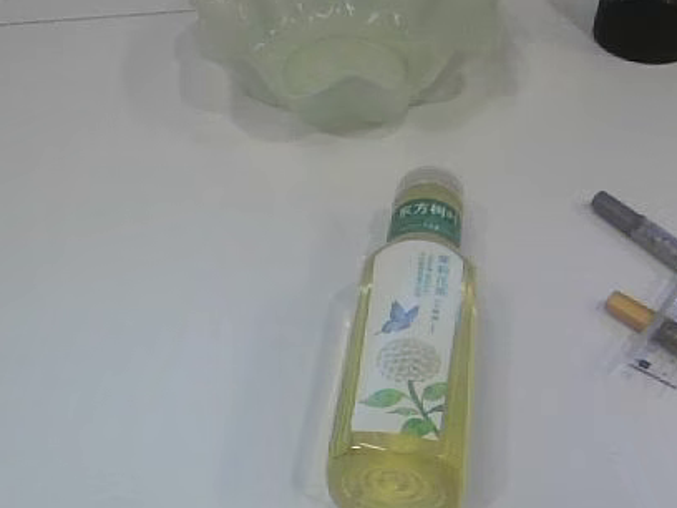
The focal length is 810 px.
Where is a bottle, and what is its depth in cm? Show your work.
Location: (410, 381)
Endpoints: (347, 340), (471, 351)
Size in pixels = sqrt((471 - 347)**2 + (351 - 340)**2) = 124 px
Actual size ~ 5.8 cm
Depth = focal length * actual size / size in pixels = 810 * 5.8 / 124 = 37.9 cm
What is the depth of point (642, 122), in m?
0.567
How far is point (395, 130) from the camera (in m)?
0.569
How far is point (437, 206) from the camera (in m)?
0.446
